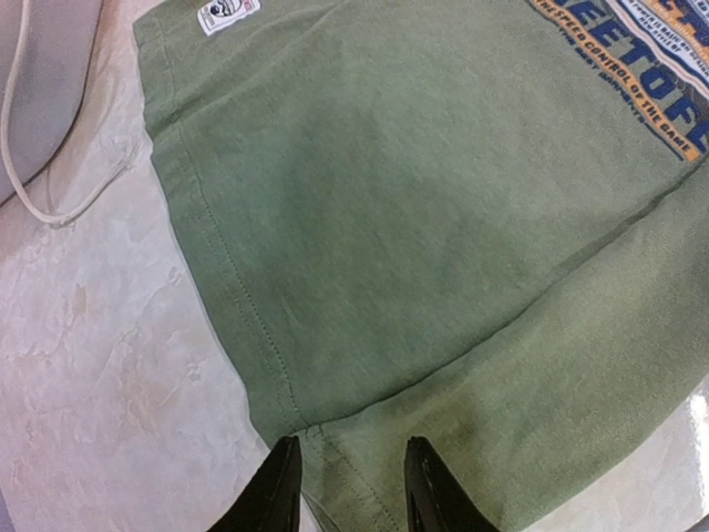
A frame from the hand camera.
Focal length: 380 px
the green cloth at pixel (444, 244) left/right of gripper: right
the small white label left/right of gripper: left
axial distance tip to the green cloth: 81 millimetres
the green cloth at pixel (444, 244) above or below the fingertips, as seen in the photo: above
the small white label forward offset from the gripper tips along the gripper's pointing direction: 206 millimetres
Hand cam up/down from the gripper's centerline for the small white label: up
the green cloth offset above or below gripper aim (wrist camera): up: 28 millimetres
